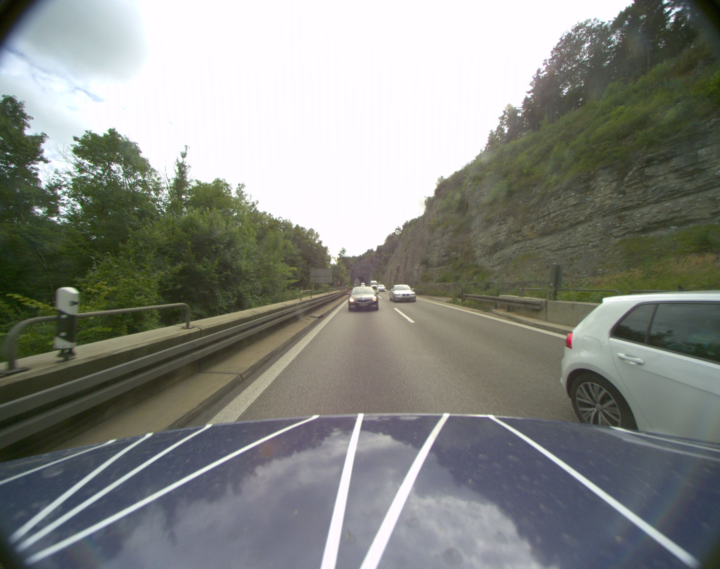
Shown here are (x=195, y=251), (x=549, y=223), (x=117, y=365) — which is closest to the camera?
(x=117, y=365)

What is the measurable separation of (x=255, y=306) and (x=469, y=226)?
3756cm

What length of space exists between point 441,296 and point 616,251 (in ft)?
48.5

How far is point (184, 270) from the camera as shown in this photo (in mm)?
11294

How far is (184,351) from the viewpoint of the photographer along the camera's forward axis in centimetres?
374

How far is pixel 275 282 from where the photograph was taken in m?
20.0

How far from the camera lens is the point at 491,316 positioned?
39.4 feet

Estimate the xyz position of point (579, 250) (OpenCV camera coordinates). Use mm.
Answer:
(19510, -3279, 22578)

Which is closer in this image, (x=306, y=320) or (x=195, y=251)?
(x=306, y=320)

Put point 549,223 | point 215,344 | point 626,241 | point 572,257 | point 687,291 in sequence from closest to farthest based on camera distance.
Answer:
point 215,344, point 687,291, point 626,241, point 572,257, point 549,223

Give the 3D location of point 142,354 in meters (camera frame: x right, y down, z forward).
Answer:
(-2.72, 0.83, 3.13)

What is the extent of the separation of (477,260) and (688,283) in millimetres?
31519

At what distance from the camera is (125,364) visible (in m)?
2.83

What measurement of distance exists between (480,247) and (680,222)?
66.7ft

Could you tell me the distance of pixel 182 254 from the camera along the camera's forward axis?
38.7 ft

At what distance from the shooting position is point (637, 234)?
1913 centimetres

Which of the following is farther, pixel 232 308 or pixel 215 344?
pixel 232 308

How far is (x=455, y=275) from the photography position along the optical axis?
3809 centimetres

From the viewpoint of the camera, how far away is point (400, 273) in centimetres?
5818

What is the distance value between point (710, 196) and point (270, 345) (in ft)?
90.6

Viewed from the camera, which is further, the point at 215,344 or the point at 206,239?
the point at 206,239

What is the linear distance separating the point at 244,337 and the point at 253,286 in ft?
33.9

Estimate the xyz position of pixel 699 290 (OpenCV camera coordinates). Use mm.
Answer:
(8818, 87, 6589)
